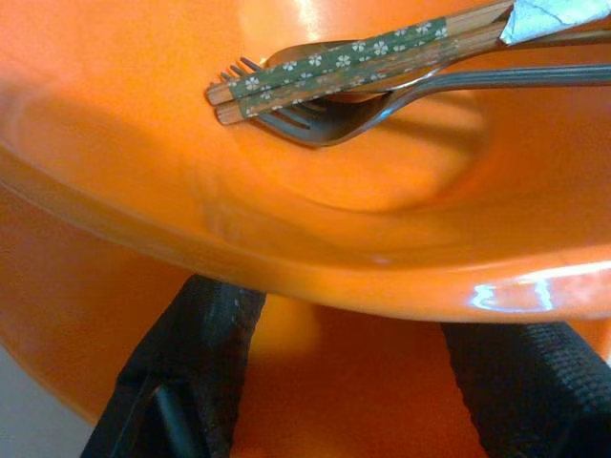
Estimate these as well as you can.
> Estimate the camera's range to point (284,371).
~8.5 centimetres.
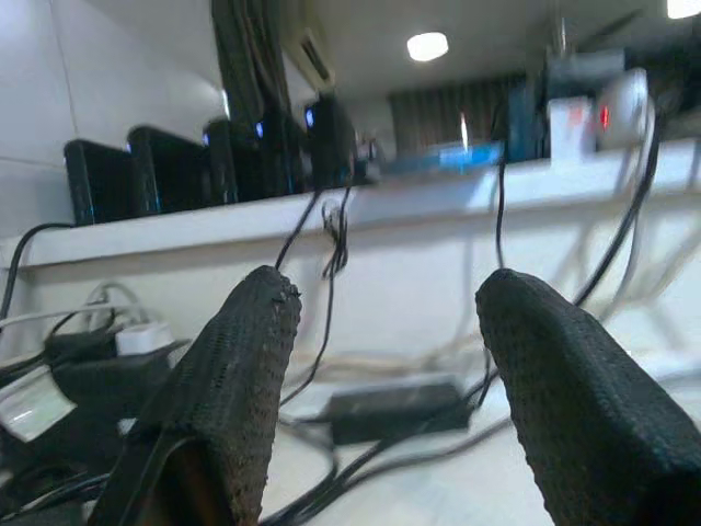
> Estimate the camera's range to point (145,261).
~50.3 centimetres.
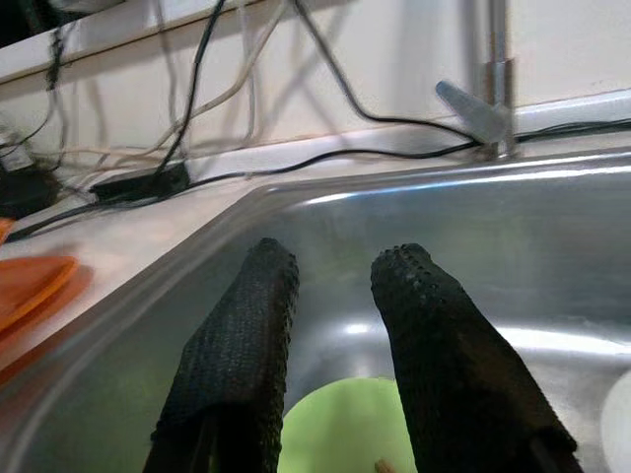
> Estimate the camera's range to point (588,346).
~35.6 centimetres.
